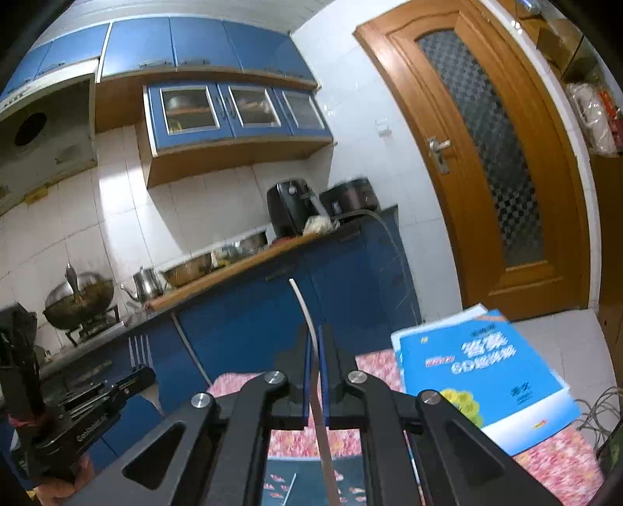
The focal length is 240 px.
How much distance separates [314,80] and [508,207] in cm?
139.3

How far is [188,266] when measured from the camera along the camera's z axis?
0.725m

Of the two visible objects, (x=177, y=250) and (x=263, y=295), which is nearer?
(x=263, y=295)

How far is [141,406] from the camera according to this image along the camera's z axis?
41.4 centimetres

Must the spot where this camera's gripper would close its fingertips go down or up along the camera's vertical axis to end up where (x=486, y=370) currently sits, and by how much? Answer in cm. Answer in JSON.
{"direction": "down", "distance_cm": 9.2}

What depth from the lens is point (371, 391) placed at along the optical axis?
69 mm

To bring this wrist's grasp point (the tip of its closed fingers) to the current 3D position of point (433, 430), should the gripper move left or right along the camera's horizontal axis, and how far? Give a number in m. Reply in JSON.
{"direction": "right", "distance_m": 0.033}

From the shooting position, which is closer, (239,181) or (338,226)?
(338,226)

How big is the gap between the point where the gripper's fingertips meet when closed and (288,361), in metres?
0.039

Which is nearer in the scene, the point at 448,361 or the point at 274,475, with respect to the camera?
the point at 274,475

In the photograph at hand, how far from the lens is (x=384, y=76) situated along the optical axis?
0.953 meters

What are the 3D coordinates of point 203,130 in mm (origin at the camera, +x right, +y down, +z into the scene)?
(-455, -587, 804)

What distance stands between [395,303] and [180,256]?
1.106 meters

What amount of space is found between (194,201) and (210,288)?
687 millimetres

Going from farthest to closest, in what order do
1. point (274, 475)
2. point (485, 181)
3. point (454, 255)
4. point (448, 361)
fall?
point (454, 255) > point (485, 181) > point (448, 361) > point (274, 475)

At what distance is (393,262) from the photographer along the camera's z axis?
124.8 cm

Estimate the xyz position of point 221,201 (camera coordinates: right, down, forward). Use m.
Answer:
(-0.480, -0.367, 1.163)

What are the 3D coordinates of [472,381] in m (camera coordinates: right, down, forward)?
(0.199, 0.137, 0.224)

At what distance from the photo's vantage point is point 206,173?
3.645 feet

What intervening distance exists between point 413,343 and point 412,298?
3.628 ft

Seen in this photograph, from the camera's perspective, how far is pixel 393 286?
1.220 metres

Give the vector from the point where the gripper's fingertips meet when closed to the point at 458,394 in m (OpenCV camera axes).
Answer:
(0.171, 0.109, 0.086)

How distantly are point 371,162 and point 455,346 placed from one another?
1.263m

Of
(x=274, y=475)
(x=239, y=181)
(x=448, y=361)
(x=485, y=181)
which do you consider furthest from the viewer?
(x=239, y=181)

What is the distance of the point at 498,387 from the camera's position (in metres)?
0.192

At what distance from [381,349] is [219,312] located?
809 millimetres

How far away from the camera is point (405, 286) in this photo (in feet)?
4.333
